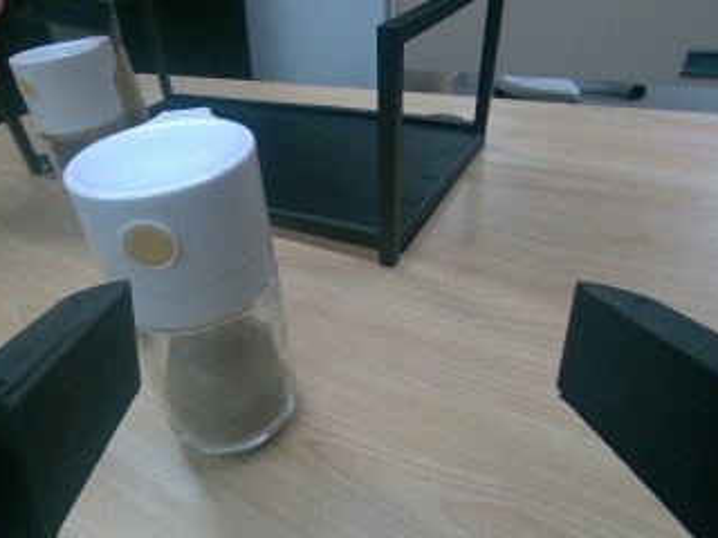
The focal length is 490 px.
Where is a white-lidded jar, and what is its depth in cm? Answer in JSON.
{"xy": [164, 182], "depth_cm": 12.6}
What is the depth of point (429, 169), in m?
0.384
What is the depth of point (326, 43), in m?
1.782
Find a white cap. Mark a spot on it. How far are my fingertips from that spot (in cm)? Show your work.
Where the fingertips would meet: pixel (343, 298), depth ~ 11.2 cm
White cap: pixel (66, 70), depth ~ 30.7 cm
Forward = object depth - fingertip depth = 30.7 - 11.2 = 19.5 cm
Right of the fingertips ~ -16.0 cm
Down from the fingertips ~ -13.3 cm
Straight-line distance = sqrt(forward**2 + right**2 + down**2) = sqrt(19.5**2 + (-16.0)**2 + (-13.3)**2) = 28.5 cm
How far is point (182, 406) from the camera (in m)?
0.178
